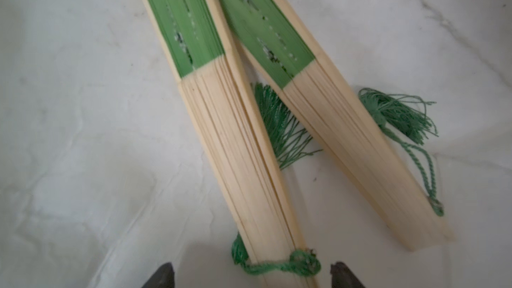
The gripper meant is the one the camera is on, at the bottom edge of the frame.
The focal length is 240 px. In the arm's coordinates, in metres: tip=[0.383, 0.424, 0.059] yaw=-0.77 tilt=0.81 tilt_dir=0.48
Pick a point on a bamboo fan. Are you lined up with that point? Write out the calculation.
Bamboo fan: at (214, 86)
Going straight down, the gripper lands at: (241, 265)
Gap right in the picture ≈ -0.023 m
Gap up in the picture ≈ 0.068 m
Picture right, in the arm's axes = (cos(yaw), sin(yaw)) = (cos(-0.77), sin(-0.77)) = (0.718, -0.696)
Picture up, in the arm's axes = (-sin(yaw), cos(yaw)) = (0.696, 0.718)
Move = gap right × picture right + gap up × picture up = -0.023 × (0.718, -0.696) + 0.068 × (0.696, 0.718) = (0.031, 0.065) m
Target = tip + move = (0.383, 0.424) + (0.031, 0.065) = (0.414, 0.489) m
Distance to move = √(0.031² + 0.065²) = 0.072 m
Lined up (within 0.02 m)? 0.072 ≥ 0.02, so no
